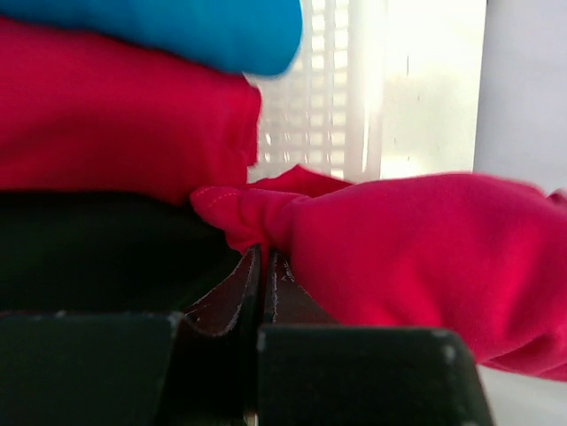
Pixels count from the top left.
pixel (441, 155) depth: 49.4 cm
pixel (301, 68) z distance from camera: 28.4 cm
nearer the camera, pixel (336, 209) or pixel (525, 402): pixel (336, 209)
